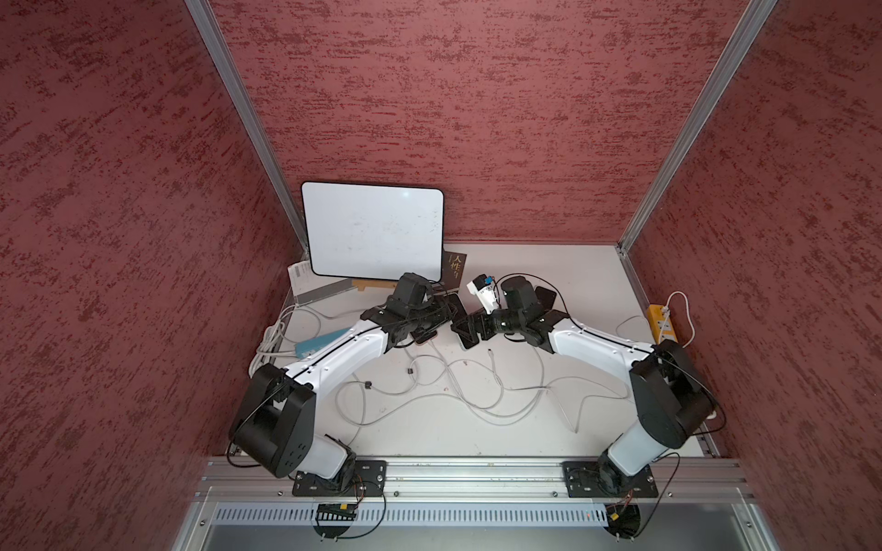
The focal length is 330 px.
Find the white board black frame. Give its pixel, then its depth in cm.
(354, 230), 100.7 cm
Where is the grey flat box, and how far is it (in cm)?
(308, 289), 108.8 cm
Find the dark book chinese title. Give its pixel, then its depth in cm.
(454, 262), 116.0 cm
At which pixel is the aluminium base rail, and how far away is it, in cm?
(512, 482), 76.5 cm
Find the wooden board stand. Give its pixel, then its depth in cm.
(361, 284), 109.1 cm
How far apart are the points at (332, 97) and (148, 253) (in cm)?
55.3
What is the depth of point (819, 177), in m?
0.613
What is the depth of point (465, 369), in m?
0.924
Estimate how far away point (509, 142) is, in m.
0.960
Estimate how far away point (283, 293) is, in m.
1.125
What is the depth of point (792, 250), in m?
0.664
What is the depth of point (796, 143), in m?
0.656
